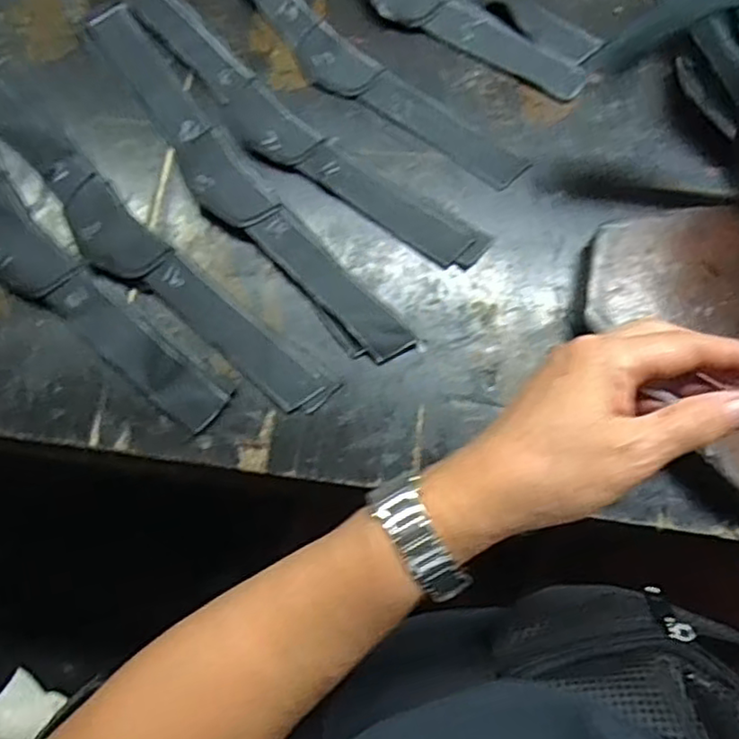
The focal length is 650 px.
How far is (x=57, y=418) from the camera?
357mm

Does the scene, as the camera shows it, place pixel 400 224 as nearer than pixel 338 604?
No

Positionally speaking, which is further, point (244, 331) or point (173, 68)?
point (173, 68)

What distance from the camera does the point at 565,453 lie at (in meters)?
0.255

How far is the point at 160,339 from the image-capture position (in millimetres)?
370

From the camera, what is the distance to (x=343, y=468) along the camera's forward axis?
1.175 ft

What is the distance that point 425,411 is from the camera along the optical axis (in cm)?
36.8

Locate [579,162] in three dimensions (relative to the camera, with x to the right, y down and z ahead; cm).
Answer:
(13.3, -13.1, 41.7)

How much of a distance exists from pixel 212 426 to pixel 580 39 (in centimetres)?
34.4

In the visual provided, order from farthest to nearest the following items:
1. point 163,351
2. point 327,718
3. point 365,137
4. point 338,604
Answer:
1. point 365,137
2. point 163,351
3. point 327,718
4. point 338,604

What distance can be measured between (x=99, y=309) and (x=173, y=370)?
0.190 feet

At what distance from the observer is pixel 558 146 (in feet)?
1.377

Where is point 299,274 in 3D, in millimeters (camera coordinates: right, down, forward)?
(-41, -55, 379)

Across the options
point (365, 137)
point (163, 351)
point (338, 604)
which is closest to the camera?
point (338, 604)

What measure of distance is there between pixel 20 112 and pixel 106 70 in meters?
0.060

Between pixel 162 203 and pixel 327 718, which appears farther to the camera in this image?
pixel 162 203

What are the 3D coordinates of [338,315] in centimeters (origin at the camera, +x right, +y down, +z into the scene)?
(-1.8, -3.1, 37.3)

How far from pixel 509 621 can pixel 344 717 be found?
0.338ft

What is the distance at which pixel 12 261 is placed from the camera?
0.376 metres

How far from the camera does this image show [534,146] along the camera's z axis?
41.9cm

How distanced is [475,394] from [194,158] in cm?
22.2

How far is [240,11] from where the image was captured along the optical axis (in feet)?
1.431

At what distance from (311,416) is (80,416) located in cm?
12.9
